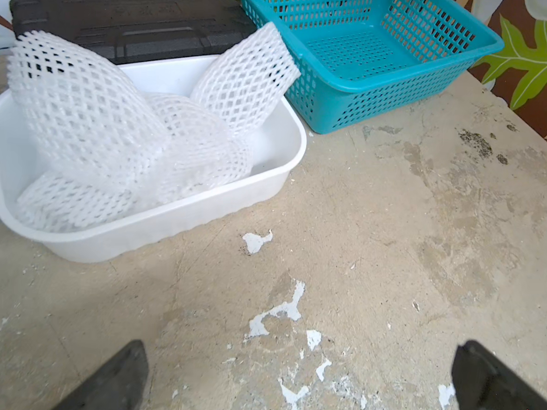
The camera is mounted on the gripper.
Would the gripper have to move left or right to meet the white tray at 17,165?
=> left
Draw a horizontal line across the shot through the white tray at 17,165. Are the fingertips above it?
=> no
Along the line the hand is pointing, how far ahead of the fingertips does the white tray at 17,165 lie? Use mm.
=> 166mm
